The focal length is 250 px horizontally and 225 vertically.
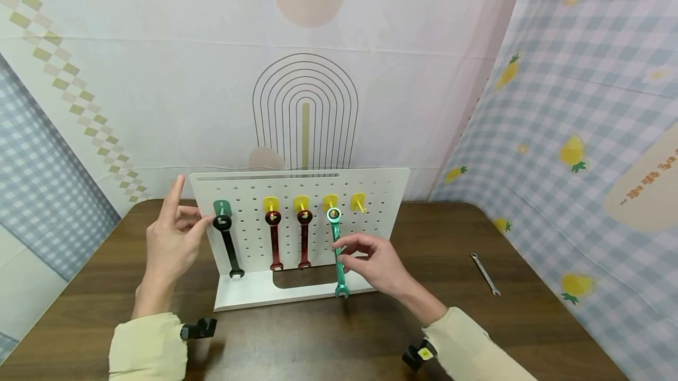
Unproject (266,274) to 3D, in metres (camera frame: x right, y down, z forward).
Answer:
(-0.147, 0.196, 0.532)

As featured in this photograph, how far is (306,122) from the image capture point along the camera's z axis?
605 millimetres

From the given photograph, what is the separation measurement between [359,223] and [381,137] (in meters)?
0.28

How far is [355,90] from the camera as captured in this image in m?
0.57

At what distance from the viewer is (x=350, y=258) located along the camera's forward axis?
40.0 centimetres

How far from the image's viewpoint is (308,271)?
1.798ft

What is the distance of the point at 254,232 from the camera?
472 mm

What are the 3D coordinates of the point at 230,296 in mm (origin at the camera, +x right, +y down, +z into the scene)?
(-203, 224, 482)

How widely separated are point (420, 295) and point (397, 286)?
0.111 feet

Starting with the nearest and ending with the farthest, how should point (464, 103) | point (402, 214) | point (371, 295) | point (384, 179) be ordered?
point (384, 179) < point (371, 295) < point (464, 103) < point (402, 214)

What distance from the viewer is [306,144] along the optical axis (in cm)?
64.3

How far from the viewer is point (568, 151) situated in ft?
1.79

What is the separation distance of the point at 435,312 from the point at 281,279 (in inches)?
12.18

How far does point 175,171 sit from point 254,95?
30.9 centimetres

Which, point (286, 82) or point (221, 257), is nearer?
point (221, 257)

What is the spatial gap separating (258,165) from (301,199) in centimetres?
27.3

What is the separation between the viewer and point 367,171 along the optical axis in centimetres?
44.1

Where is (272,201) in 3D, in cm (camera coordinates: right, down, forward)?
(-11.1, 2.0, 43.5)

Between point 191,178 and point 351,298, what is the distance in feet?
1.27

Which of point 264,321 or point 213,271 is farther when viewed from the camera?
point 213,271

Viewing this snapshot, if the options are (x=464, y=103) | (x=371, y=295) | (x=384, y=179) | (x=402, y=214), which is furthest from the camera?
(x=402, y=214)

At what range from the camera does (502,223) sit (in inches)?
28.54

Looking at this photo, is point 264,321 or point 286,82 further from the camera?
point 286,82
